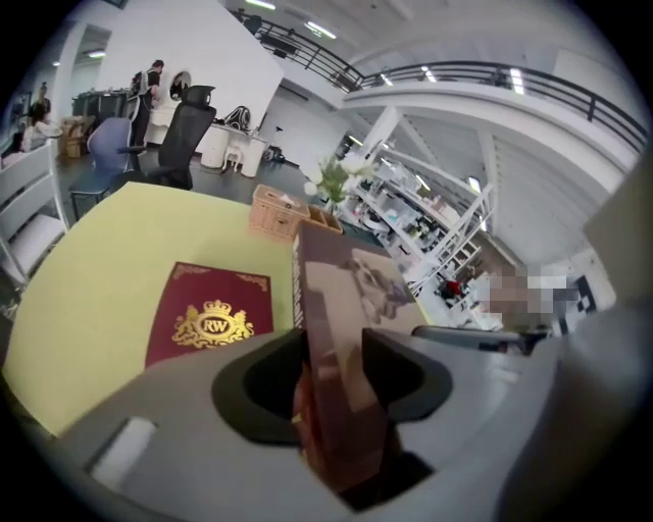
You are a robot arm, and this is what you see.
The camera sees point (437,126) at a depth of 2.05 metres.
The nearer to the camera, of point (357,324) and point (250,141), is point (357,324).
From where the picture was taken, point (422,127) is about 2.40 metres away.
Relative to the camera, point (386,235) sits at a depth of 2.27 metres.
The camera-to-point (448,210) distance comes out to 1.34 metres.
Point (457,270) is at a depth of 4.87 metres.
